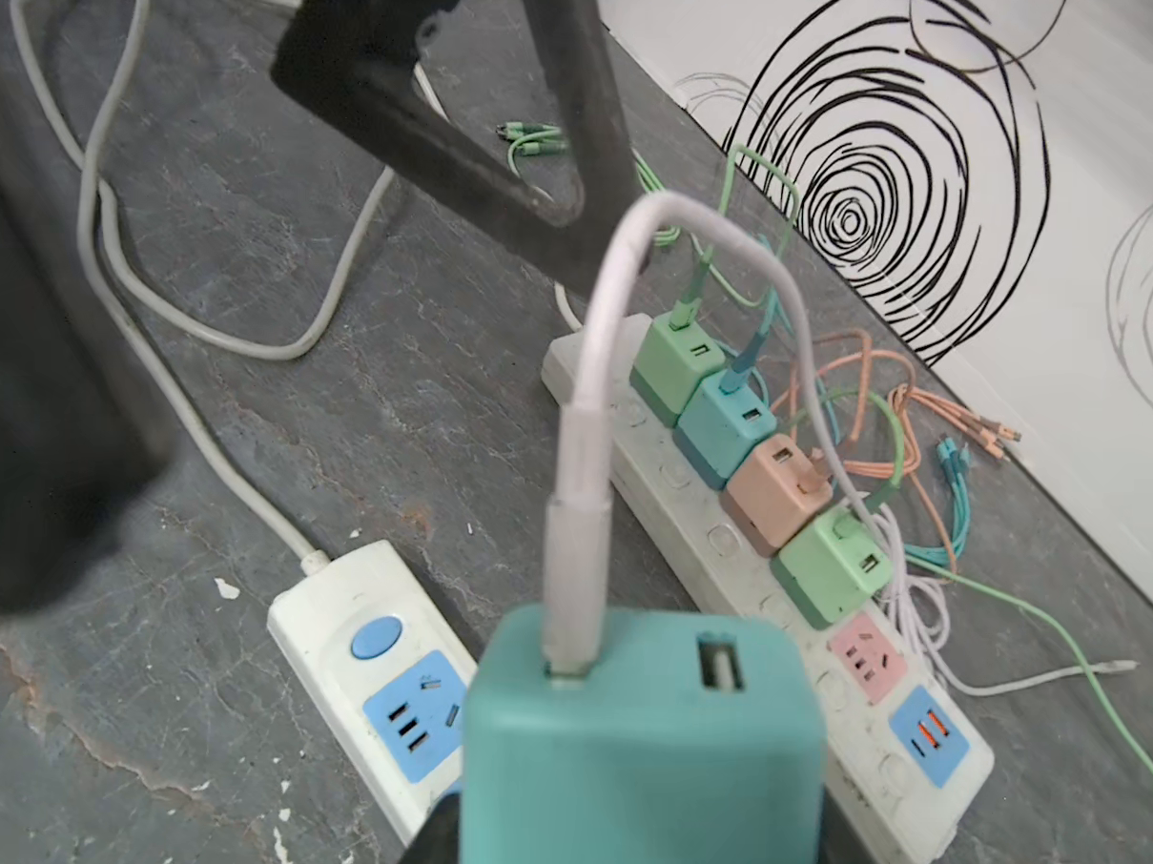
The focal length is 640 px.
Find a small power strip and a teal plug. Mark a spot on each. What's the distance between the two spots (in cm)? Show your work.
Small power strip: at (374, 650), depth ≈ 24.6 cm
Teal plug: at (641, 805), depth ≈ 6.7 cm
Difference in the image plane ≈ 10.5 cm
Depth difference = 24.6 − 6.7 = 17.9 cm
Total distance = √(difference in the image plane² + depth difference²) = √(10.5² + 17.9²) = 20.8 cm
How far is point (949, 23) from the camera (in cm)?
50.9
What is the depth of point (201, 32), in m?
0.464
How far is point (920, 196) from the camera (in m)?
0.559
